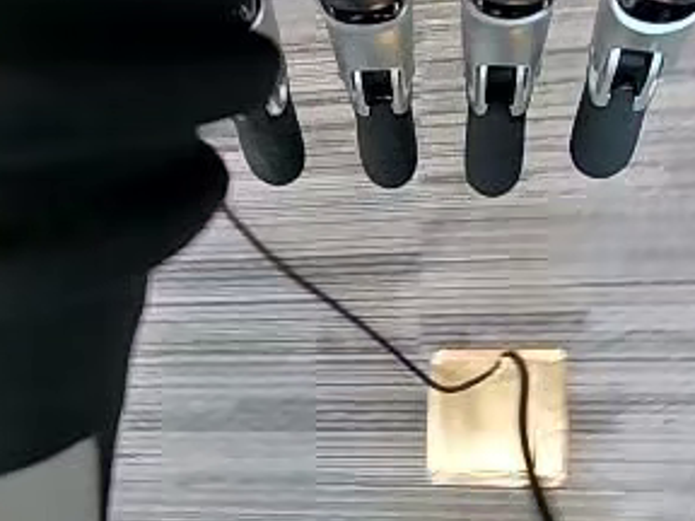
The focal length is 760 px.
Prompt: What's the extra depth of the spot at pixel (684, 411) beyond the spot at pixel (83, 329)? Round it.
Response: 19 inches.

Prompt: Can you measure the spot at pixel (83, 329) to the spot at pixel (401, 473)? Round it.
Response: 21 inches.

Prompt: How far does the spot at pixel (599, 452) lie from the point of view of this shot? Round it.
Response: 22 inches.

